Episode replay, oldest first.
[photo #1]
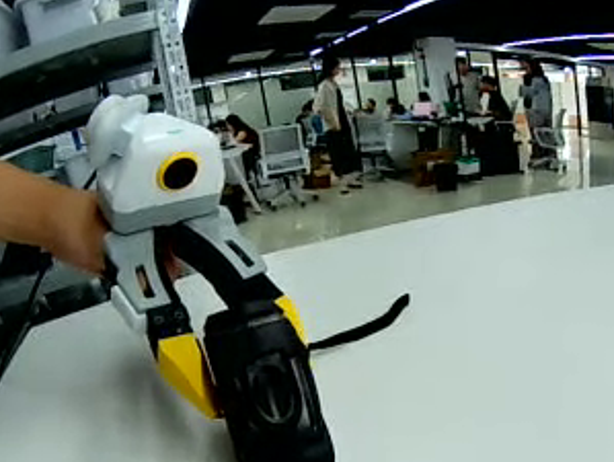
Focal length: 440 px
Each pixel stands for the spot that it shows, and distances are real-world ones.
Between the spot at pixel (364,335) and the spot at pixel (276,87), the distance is 5947 mm.
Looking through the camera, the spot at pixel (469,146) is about 4556 mm away.
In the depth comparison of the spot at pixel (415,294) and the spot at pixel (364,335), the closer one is the spot at pixel (364,335).
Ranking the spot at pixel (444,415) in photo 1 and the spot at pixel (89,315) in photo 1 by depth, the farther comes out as the spot at pixel (89,315) in photo 1.
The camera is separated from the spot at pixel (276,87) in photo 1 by 5869 mm.
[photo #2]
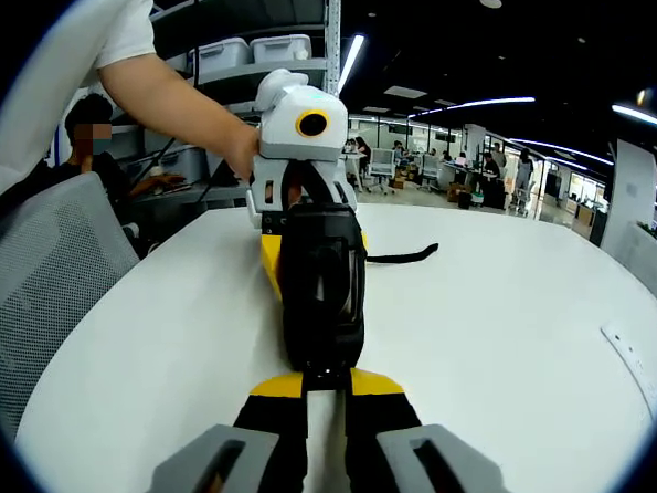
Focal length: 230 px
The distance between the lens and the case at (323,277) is 110 mm.
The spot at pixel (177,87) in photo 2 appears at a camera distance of 204 mm.
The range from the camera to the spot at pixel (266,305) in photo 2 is 183 mm.
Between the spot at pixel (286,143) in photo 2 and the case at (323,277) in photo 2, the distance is 128 mm.
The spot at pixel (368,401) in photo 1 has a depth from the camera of 252 mm.
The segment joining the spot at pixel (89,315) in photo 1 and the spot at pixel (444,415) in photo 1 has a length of 444 mm.
